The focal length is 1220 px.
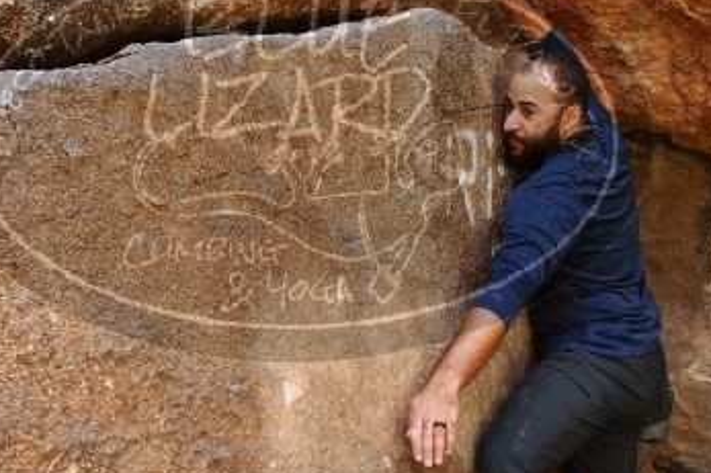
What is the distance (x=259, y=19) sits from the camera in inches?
67.4

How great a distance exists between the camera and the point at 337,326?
5.04ft

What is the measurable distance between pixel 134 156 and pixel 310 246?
0.29 m

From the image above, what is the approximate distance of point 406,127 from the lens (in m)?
1.66

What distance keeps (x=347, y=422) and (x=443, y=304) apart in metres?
0.26

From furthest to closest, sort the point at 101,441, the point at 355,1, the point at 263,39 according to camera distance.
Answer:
1. the point at 355,1
2. the point at 263,39
3. the point at 101,441

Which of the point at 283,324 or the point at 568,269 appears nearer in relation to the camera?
the point at 283,324

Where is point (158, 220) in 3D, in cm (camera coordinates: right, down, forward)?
(-22, -2, 133)

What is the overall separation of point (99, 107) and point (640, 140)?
1.34 metres

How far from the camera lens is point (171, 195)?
135 centimetres

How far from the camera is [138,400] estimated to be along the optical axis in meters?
1.30

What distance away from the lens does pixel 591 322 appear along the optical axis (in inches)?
74.8

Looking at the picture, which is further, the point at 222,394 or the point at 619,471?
the point at 619,471

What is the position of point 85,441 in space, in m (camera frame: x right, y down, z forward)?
(-0.28, 0.21, 1.24)

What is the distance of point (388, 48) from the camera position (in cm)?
163

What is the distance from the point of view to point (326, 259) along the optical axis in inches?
60.2

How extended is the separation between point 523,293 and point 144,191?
632 mm

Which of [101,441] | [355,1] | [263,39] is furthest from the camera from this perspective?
[355,1]

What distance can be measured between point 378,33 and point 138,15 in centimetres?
31

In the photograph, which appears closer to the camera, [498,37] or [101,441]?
[101,441]

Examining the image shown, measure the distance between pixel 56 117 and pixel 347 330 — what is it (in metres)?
0.49

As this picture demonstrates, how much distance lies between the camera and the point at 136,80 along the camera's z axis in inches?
51.8

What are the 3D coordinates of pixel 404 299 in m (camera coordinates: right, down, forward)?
(0.07, 0.09, 1.64)
